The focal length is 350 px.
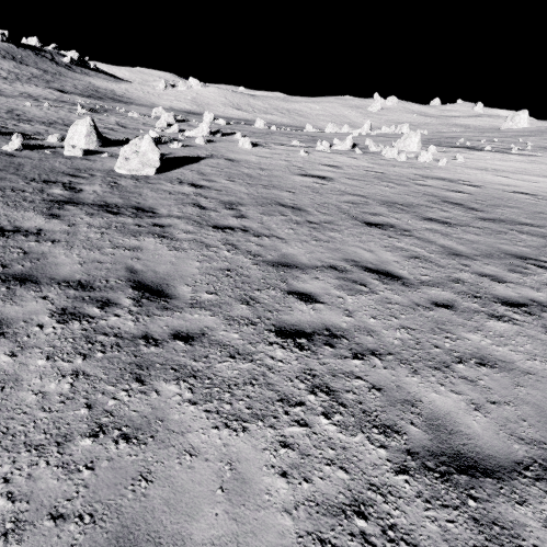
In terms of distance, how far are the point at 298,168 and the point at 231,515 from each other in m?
15.3

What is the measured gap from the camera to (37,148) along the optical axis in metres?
14.4

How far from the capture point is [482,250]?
329 inches

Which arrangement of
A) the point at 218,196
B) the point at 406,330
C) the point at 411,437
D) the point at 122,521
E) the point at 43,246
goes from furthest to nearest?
the point at 218,196
the point at 43,246
the point at 406,330
the point at 411,437
the point at 122,521

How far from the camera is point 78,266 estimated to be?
5.59 meters

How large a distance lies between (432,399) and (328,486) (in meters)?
1.64

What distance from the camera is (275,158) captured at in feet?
60.1

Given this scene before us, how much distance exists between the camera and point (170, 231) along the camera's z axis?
7.46 meters

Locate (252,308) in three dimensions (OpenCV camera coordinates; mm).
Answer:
(-303, 497, 5057)

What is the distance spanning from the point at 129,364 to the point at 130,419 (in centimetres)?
74

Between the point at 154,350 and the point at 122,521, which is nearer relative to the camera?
the point at 122,521

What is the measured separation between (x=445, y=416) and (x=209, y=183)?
401 inches

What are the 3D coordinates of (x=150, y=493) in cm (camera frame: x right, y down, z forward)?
(-90, 161, 261)

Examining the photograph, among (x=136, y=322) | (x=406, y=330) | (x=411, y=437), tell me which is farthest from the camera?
(x=406, y=330)

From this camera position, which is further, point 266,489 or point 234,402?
point 234,402

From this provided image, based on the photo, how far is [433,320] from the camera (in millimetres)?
5296

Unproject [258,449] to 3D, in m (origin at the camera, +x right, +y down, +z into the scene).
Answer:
(-0.13, 1.50, 3.04)

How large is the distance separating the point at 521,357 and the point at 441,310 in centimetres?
122

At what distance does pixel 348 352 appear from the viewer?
4.38 m

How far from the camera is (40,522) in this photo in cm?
236

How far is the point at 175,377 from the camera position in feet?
12.1

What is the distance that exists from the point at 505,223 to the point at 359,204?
439 centimetres
